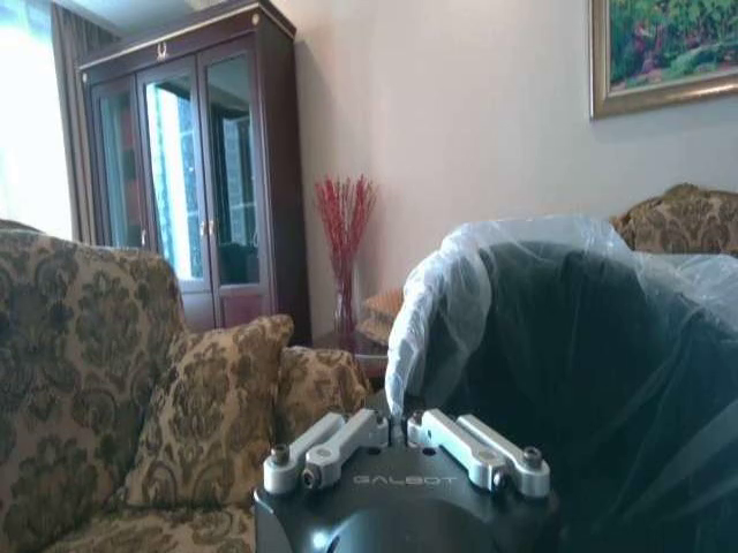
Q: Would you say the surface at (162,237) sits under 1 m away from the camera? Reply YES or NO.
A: NO
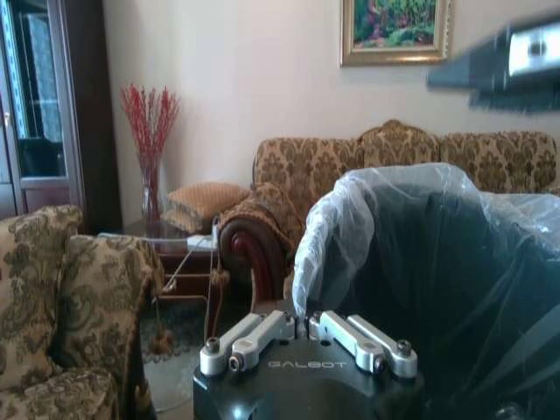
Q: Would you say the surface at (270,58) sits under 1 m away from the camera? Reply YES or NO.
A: NO
